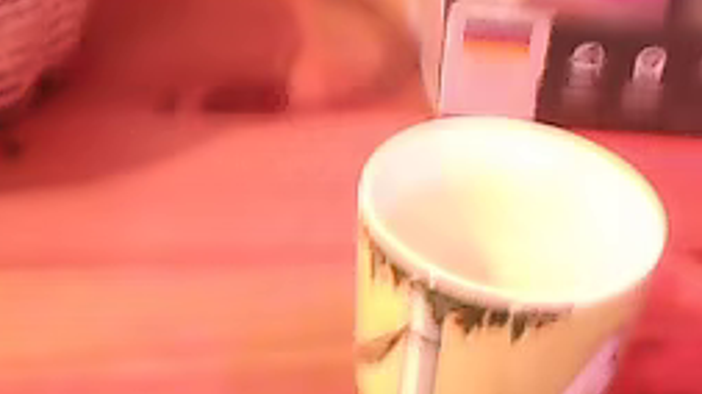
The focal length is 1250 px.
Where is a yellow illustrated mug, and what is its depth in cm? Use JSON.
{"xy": [509, 234], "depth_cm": 37.7}
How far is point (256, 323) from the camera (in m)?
0.394
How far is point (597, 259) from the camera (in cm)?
35.9
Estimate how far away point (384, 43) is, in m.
0.554
